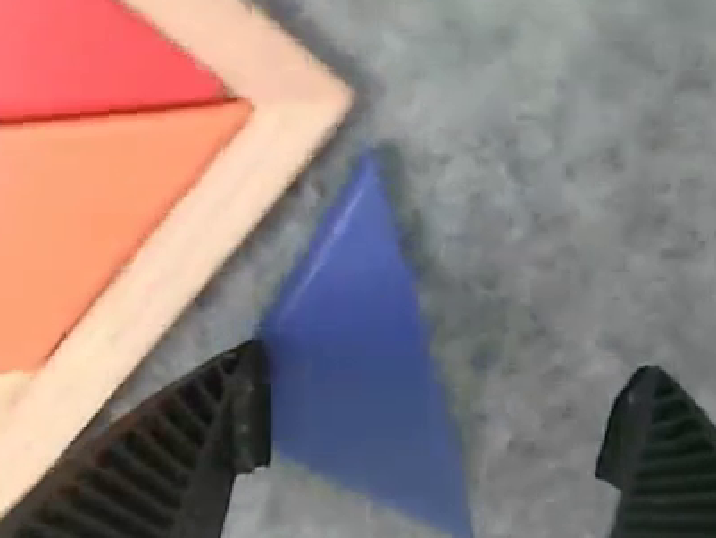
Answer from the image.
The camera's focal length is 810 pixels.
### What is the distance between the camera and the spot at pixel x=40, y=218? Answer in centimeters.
Its depth is about 11.5 centimeters.

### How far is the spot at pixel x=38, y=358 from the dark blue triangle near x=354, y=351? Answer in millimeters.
approx 50 millimeters

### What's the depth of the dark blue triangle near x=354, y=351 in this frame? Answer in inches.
The depth is 5.3 inches.

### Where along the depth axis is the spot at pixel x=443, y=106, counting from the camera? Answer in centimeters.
Roughly 12.8 centimeters from the viewpoint.

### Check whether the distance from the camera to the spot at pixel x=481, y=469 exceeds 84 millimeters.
yes

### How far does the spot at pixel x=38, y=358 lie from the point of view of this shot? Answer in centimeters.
Approximately 12.3 centimeters.

